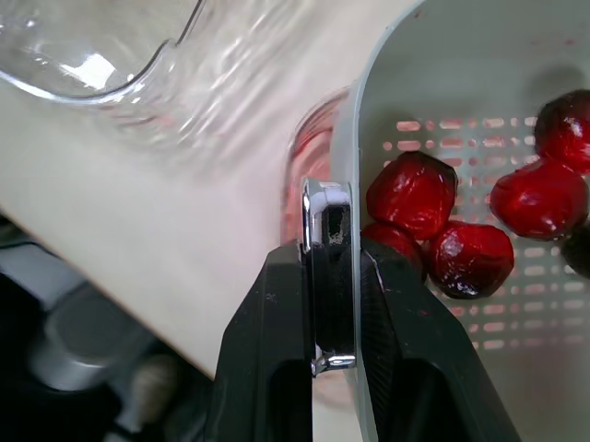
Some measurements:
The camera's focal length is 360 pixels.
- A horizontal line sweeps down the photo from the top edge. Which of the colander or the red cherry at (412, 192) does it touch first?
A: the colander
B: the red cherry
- A
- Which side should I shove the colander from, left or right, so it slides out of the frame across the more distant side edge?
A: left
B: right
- B
